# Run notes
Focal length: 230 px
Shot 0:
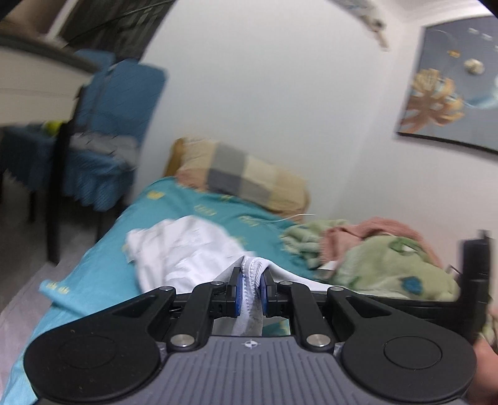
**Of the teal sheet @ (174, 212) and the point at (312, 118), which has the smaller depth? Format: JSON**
{"estimate": "teal sheet @ (174, 212)"}

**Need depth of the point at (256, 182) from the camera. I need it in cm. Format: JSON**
{"estimate_cm": 116.4}

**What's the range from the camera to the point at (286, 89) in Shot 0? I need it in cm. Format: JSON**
{"estimate_cm": 126.6}

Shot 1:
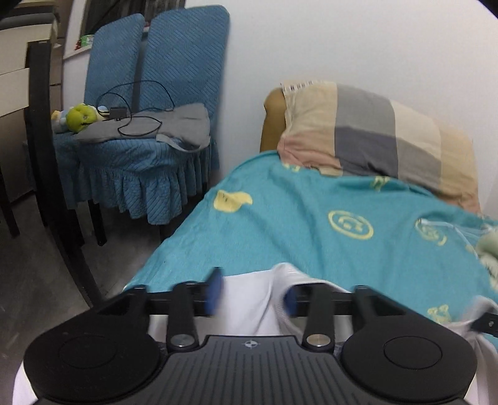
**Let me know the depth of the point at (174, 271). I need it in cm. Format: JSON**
{"estimate_cm": 17.7}

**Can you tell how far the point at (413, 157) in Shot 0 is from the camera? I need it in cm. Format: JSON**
{"estimate_cm": 101.2}

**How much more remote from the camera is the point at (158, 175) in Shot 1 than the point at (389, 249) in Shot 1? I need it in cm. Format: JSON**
{"estimate_cm": 32.4}

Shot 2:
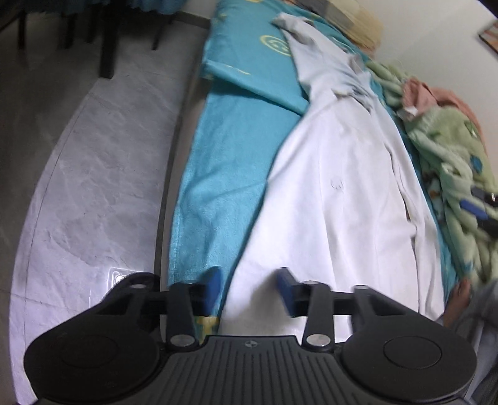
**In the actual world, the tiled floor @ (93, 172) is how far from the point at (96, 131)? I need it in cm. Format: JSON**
{"estimate_cm": 14.0}

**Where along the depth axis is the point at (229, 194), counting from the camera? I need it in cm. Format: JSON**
{"estimate_cm": 19.8}

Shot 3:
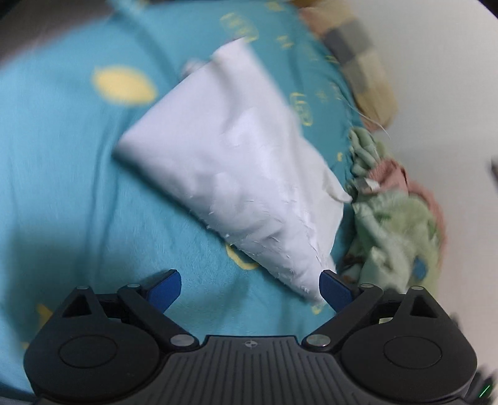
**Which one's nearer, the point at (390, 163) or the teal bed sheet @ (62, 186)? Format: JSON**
{"estimate": "teal bed sheet @ (62, 186)"}

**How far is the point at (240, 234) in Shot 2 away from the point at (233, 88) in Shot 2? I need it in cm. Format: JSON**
{"estimate_cm": 19.6}

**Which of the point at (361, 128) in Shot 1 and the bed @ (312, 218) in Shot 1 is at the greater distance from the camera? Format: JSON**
{"estimate": "point at (361, 128) in Shot 1"}

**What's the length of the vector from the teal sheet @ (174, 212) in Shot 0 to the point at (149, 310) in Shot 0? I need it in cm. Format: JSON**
{"estimate_cm": 67.0}

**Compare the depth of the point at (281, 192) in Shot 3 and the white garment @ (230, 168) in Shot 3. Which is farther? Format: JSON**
{"estimate": "point at (281, 192) in Shot 3"}

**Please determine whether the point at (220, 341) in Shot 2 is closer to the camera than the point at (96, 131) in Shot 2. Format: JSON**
{"estimate": true}

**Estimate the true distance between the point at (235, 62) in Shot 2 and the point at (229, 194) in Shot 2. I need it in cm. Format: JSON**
{"estimate_cm": 24.5}

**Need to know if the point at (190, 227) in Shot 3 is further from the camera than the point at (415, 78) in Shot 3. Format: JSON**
{"estimate": false}

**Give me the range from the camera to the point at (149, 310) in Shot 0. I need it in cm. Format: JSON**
{"estimate_cm": 7.4}

